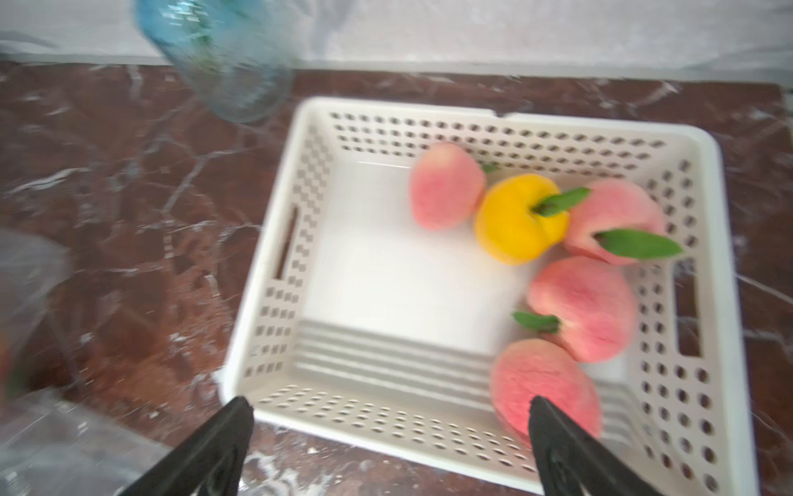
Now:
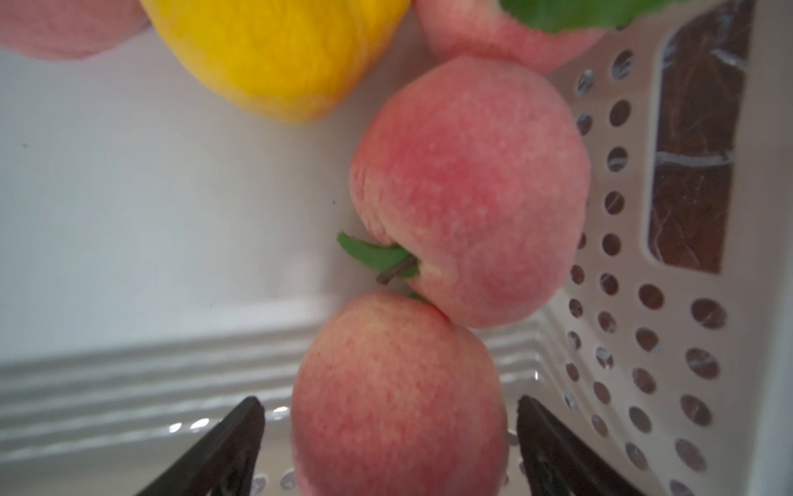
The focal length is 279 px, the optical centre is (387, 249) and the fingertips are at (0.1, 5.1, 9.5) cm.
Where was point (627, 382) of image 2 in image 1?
[675, 422]
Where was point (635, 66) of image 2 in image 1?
[660, 271]
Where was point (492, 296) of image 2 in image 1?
[595, 337]
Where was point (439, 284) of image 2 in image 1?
[570, 329]
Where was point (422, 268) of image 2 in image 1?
[562, 324]
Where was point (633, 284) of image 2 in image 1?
[671, 367]
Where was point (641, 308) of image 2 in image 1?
[676, 378]
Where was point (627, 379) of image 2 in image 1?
[675, 420]
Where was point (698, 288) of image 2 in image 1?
[697, 365]
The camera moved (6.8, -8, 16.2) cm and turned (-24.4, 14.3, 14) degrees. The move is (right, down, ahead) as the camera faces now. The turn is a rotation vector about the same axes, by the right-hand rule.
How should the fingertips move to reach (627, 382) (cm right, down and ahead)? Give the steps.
In image 1: (675, 422)
Lens distortion: small
Corrected for the turn = (675, 422) rotated by (24.4, -14.3, -14) degrees = (552, 224)
Shift in y = 224 - 382 = -158 px
Pixels from centre = 224 - 249 = -25 px
Depth = (focal length * move down - pixels from centre * move ahead) / shift = (279 * (-8) - (-25) * 16.2) / (-158) = (-2232 - (-405)) / (-158) = -1827 / (-158) = 11.6 cm
Right of the camera ~ 10.1 cm
Down from the camera ~ 5.1 cm
Offset = (right, down, depth) - fingertips = (10.1, 5.1, 11.6) - (0.1, 5.1, 9.5) = (10.0, 0.0, 2.1) cm
Between the fingers? no
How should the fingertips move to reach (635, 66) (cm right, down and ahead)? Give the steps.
In image 1: (660, 271)
Lens distortion: small
Corrected for the turn = (660, 271) rotated by (24.4, -14.3, -14) degrees = (551, 101)
Shift in x = 551 - 635 = -84 px
Pixels from centre = 551 - 387 = 164 px
Depth = (focal length * move right - pixels from centre * move ahead) / shift = (279 * 6.8 - 164 * 16.2) / (-84) = (1897.2 - 2656.8) / (-84) = -759.6 / (-84) = 9.0 cm
Right of the camera ~ 8.1 cm
Down from the camera ~ -5.6 cm
Offset = (right, down, depth) - fingertips = (8.1, -5.6, 9.0) - (0.1, 5.1, 9.5) = (8.0, -10.7, -0.5) cm
Between the fingers? no
